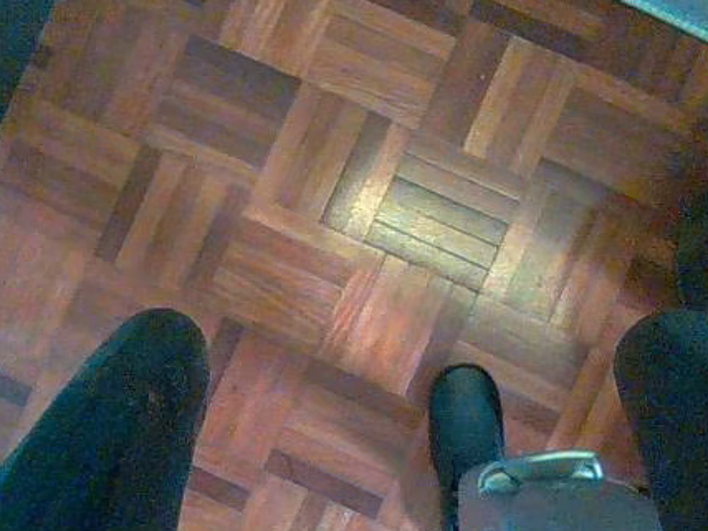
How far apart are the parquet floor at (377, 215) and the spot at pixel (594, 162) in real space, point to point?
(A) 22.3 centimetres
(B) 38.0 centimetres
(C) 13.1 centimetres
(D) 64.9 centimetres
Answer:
(A)
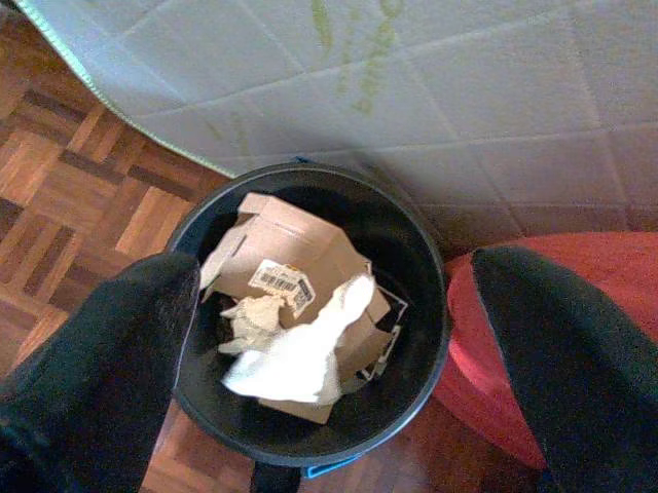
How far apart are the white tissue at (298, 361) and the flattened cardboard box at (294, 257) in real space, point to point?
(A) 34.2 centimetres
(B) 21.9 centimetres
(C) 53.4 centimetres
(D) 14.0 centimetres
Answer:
(D)
